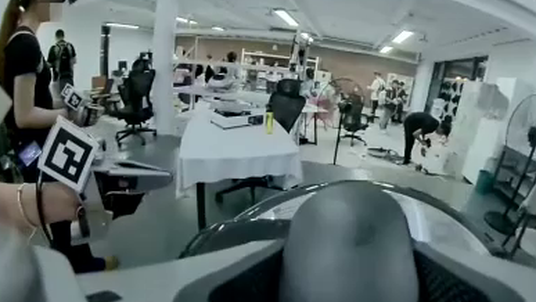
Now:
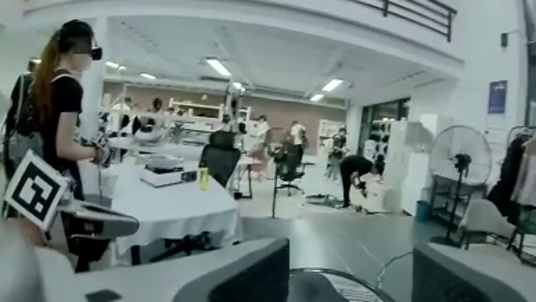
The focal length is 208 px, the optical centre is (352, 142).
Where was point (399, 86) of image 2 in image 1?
[476, 43]
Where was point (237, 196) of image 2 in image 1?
[302, 141]
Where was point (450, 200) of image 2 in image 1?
[516, 175]
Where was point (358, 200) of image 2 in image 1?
[418, 158]
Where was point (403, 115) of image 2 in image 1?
[478, 75]
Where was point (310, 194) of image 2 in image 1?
[372, 147]
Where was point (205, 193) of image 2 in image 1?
[270, 136]
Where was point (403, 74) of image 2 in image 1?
[482, 29]
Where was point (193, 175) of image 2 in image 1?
[259, 119]
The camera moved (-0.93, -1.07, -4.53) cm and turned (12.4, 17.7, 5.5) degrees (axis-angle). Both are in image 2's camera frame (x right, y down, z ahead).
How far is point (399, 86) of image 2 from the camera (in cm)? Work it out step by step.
In image 1: (476, 43)
Lens distortion: too large to triangulate
Depth by eye ~ 472.5 cm
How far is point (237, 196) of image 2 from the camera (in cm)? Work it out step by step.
In image 1: (302, 141)
Lens distortion: too large to triangulate
Depth by eye ~ 341.0 cm
